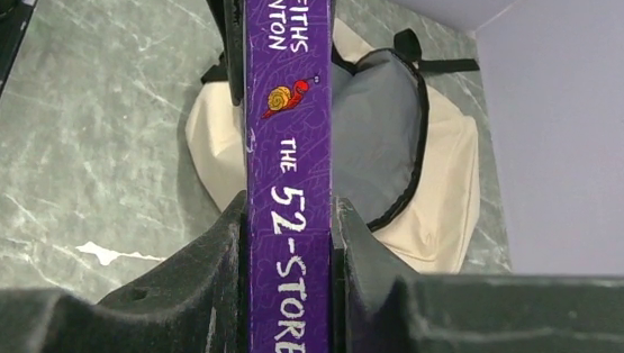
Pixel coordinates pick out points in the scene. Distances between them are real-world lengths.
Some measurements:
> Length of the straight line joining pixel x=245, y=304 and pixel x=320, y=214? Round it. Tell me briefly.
Going straight from pixel x=245, y=304 to pixel x=320, y=214 covers 3 cm.
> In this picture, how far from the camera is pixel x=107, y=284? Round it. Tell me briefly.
The distance between the lens and pixel x=107, y=284 is 47 cm.
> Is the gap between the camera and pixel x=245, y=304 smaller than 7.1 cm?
no
